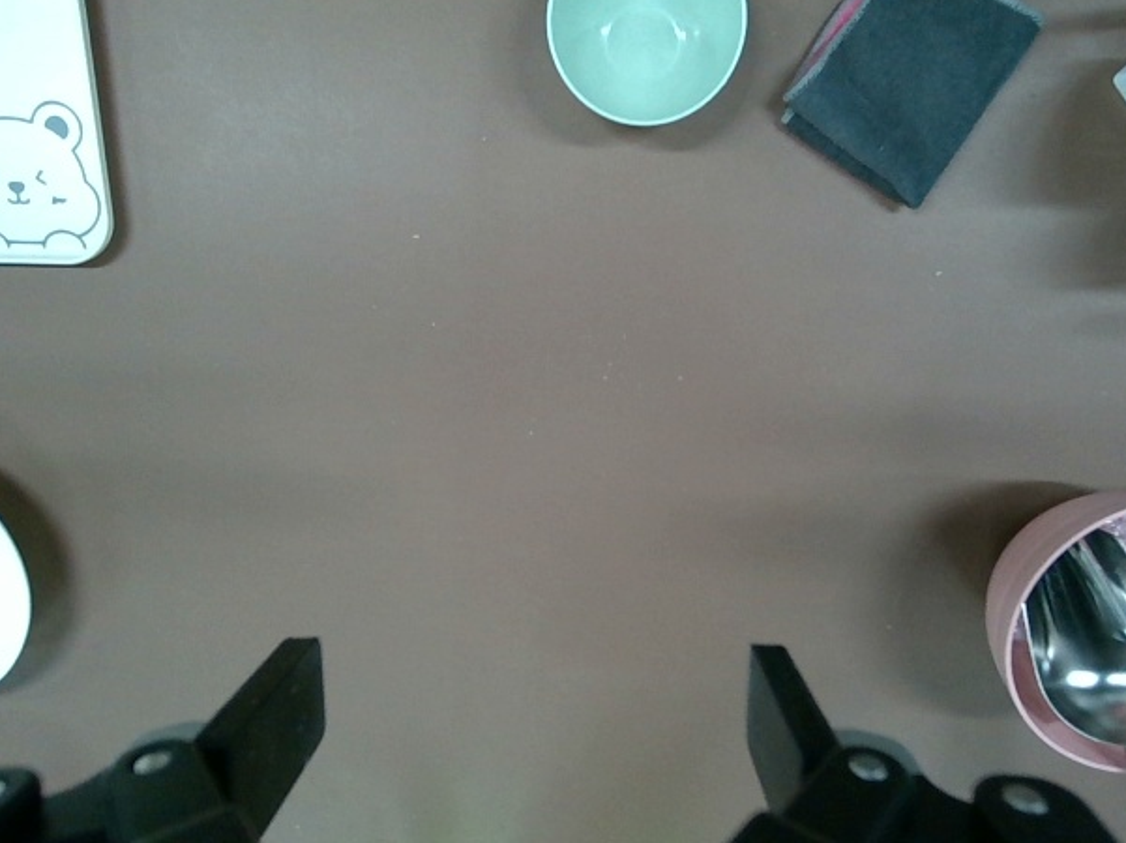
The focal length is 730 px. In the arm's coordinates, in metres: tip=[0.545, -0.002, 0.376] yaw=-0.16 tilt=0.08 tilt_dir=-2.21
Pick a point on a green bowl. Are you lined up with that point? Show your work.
Green bowl: pixel (645, 17)
Spot straight below the gripper: (588, 380)
Error right in the picture ≈ 0.042 m
Error up in the picture ≈ 0.245 m
Picture right, in the arm's axes = (cos(yaw), sin(yaw)) = (cos(-0.16), sin(-0.16)) = (0.987, -0.159)
Picture up, in the arm's axes = (-sin(yaw), cos(yaw)) = (0.159, 0.987)
Move = error right * picture right + error up * picture up = 0.042 * (0.987, -0.159) + 0.245 * (0.159, 0.987) = (0.080, 0.235) m
Target = tip + move = (0.545, -0.002) + (0.080, 0.235) = (0.625, 0.233) m
Distance to move = sqrt(0.080^2 + 0.235^2) = 0.248 m
Lined up (within 0.02 m)? 0.248 >= 0.02, so no
